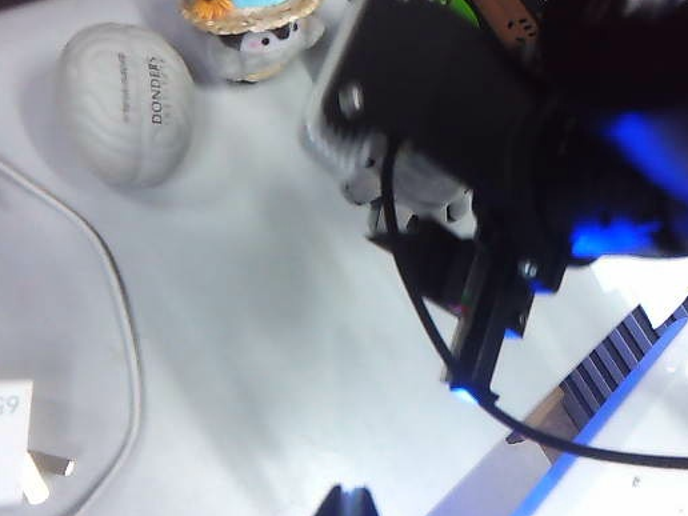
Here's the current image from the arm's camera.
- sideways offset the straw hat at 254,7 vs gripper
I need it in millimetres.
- For the straw hat at 254,7: 71 millimetres to the left.
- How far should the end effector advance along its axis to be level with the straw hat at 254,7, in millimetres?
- 264 millimetres forward.
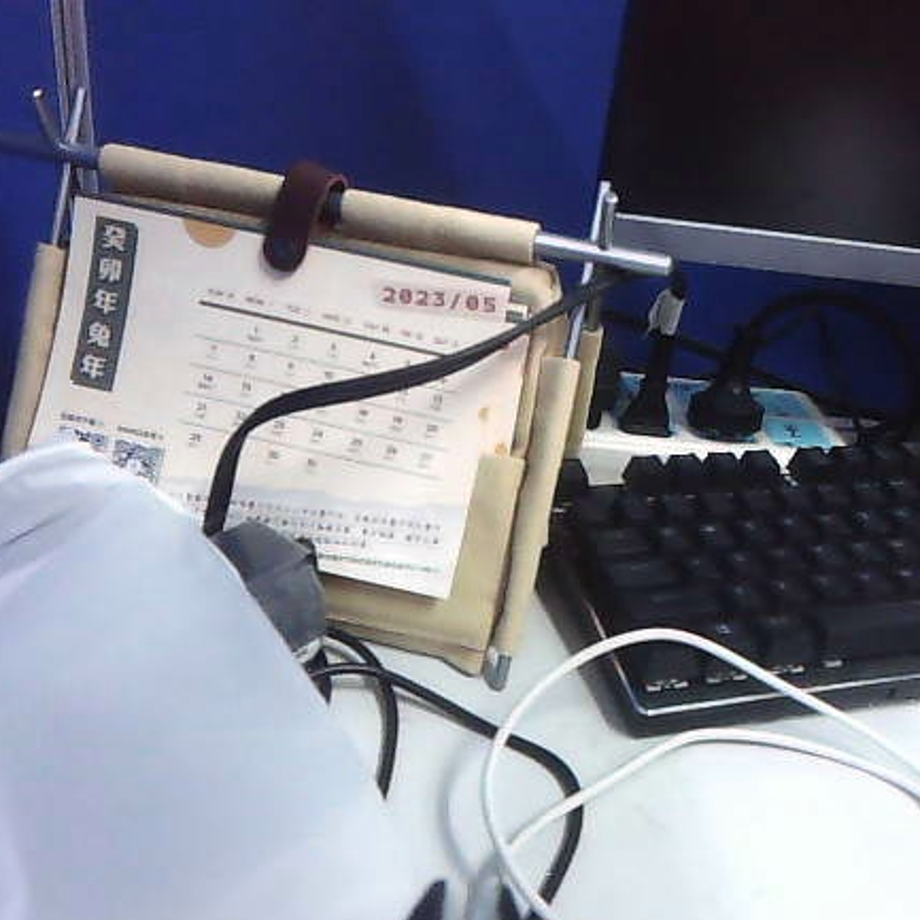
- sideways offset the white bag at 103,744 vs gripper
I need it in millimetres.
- For the white bag: 104 millimetres to the left.
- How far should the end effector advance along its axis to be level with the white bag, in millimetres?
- 114 millimetres forward.
